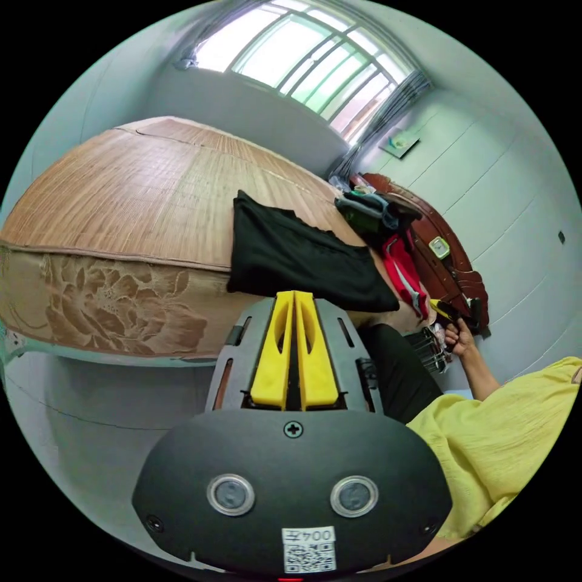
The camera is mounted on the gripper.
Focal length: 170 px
| the spot at pixel x=424, y=325 compared to the spot at pixel x=174, y=297, nearer | the spot at pixel x=174, y=297 |
| Euclidean the spot at pixel x=262, y=152–the spot at pixel x=361, y=170 | 183.6 cm |
| camera depth of the spot at pixel x=189, y=171 | 41.9 cm |
| distance between the spot at pixel x=424, y=325 and the spot at pixel x=430, y=315 | 9.8 cm |
